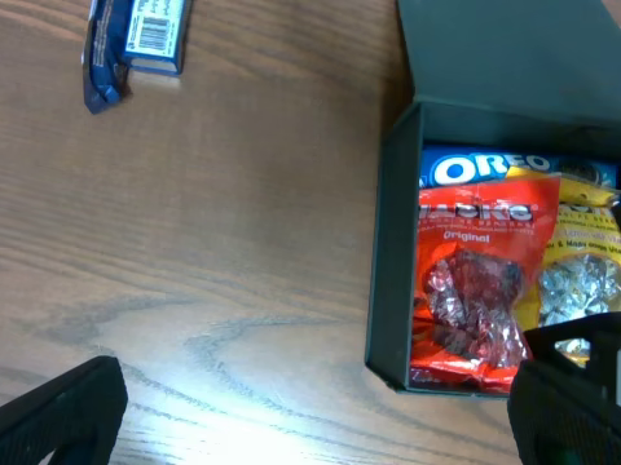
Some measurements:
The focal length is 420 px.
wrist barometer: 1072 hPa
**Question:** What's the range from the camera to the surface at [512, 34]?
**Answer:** The depth is 32.3 centimeters.

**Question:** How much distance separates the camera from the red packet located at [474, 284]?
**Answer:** 27.6 centimeters or so.

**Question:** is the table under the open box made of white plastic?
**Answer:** No, brown wood-grain surface.

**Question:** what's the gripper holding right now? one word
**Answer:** Nothing

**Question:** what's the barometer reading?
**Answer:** The wrist barometer reads 1072 hPa.

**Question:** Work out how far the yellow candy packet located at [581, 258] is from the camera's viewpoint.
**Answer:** Roughly 28.9 centimeters.

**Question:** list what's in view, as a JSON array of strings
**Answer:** ["wooden table", "dark open box", "red packet", "yellow packet", "blue Oreo packet", "dark blue wrapped item", "blue item with barcode", "black gripper fingers"]

